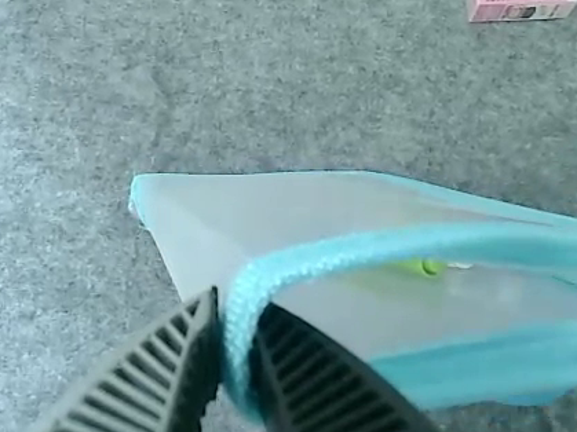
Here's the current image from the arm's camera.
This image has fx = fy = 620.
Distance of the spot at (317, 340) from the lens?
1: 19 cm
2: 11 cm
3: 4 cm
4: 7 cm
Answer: 2
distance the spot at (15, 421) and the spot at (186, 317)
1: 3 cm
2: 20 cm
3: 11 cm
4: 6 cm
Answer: 2
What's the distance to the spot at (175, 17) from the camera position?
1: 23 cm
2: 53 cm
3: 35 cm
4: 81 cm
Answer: 3
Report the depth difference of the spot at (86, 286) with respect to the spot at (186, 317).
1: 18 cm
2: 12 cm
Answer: 1
